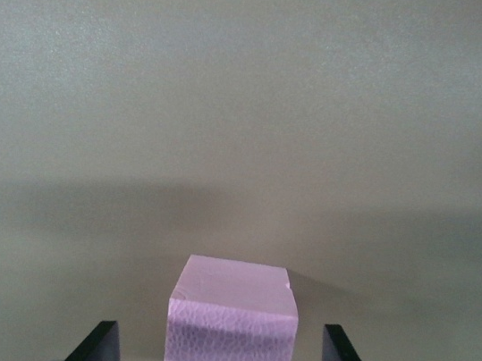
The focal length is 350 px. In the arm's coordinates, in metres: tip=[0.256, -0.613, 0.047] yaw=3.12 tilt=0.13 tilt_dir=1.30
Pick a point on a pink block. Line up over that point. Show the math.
Pink block: pixel (233, 315)
Where the gripper would land: (221, 341)
Gap right in the image ≈ 0.007 m
Gap up in the image ≈ 0.019 m
Image right, in the arm's axes = (cos(yaw), sin(yaw)) = (cos(3.12), sin(3.12)) = (-1.000, 0.022)
Image up, in the arm's axes = (-sin(yaw), cos(yaw)) = (-0.022, -1.000)
Move = gap right × image right + gap up × image up = 0.007 × (-1.000, 0.022) + 0.019 × (-0.022, -1.000) = (-0.007, -0.019) m
New position = tip + move = (0.256, -0.613) + (-0.007, -0.019) = (0.249, -0.632) m
Length of the move = √((-0.007)² + (-0.019)²) = 0.02025 m
Lined up before moving (within 0.02 m)? 0.02025 ≥ 0.02, so no
